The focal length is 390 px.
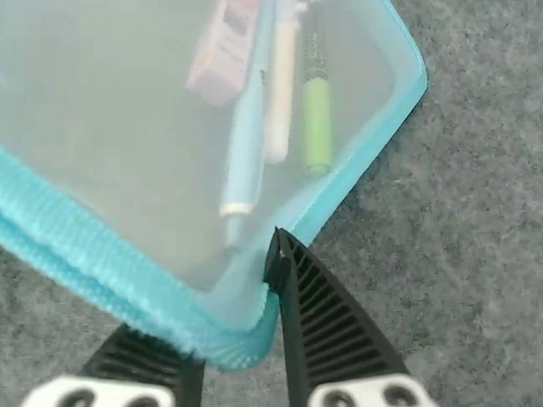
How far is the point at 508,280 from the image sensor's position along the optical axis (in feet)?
0.742

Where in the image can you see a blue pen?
(246, 142)

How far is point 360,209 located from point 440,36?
0.121m

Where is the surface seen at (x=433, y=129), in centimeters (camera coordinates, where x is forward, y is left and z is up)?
(23.0, -9.7, 4.4)

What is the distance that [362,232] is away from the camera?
218 millimetres

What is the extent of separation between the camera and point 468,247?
0.738 feet

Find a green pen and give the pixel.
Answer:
(316, 117)

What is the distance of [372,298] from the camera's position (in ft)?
0.703

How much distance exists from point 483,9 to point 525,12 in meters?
0.030

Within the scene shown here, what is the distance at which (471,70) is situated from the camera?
23.7 centimetres

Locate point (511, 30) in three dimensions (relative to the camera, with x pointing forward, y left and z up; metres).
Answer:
(0.245, -0.153, 0.111)

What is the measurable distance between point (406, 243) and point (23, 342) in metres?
0.200

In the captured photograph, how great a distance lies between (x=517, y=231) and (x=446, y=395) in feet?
0.341

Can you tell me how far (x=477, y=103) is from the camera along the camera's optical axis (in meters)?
0.235

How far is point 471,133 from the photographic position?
0.233m

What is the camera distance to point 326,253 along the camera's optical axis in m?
0.214
